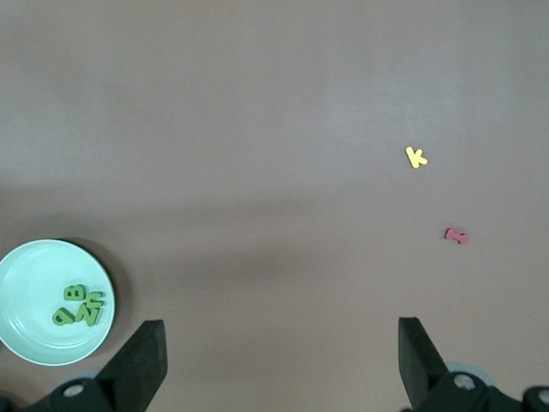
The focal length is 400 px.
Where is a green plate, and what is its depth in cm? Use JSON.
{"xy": [31, 280], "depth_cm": 62.2}
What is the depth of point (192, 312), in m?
0.626
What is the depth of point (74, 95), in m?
0.610
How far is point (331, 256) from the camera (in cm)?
61.3
